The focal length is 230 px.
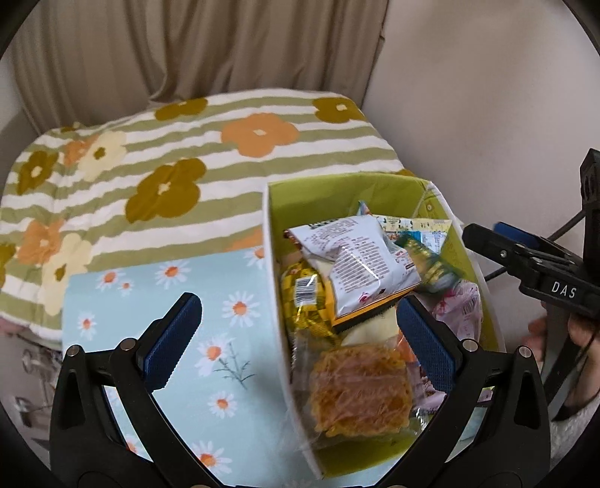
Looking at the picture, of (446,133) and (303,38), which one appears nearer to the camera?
(446,133)

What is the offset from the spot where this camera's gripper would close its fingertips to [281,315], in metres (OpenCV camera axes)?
(-0.017, 0.041, 0.066)

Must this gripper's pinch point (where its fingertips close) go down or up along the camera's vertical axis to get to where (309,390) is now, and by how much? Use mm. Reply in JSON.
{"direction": "down", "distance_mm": 87}

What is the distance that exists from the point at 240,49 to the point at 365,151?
0.815 meters

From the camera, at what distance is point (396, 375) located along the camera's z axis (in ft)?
0.470

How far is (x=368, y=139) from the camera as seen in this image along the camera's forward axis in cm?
84.4

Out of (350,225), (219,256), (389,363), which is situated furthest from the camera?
(219,256)

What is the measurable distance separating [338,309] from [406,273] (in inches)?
3.01

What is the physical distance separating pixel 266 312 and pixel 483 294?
293mm

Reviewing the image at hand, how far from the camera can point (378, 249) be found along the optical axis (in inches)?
7.56

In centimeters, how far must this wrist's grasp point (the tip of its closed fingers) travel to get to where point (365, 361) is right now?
8.6

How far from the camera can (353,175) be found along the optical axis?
289mm

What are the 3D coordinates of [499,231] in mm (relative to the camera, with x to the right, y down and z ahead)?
(213, 1, 179)

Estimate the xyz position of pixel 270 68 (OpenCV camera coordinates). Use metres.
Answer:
(-0.159, -0.871, 1.018)

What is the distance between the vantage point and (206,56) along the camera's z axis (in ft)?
2.744

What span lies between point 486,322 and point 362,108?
135.3 centimetres

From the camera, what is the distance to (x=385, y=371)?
0.145 meters

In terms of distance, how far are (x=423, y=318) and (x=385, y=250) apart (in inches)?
4.39

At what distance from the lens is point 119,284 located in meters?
0.291

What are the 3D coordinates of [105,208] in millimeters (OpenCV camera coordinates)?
(-640, -71, 555)

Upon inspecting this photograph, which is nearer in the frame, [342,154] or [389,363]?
[389,363]

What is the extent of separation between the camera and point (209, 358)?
0.849 feet

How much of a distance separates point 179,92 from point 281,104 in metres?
0.595

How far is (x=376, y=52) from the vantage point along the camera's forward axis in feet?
3.044

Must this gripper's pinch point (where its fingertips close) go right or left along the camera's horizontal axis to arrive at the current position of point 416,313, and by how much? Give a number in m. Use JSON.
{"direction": "right", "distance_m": 0.053}

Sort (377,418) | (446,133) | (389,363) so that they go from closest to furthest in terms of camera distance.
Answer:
1. (377,418)
2. (389,363)
3. (446,133)

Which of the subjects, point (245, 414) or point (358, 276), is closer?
point (358, 276)
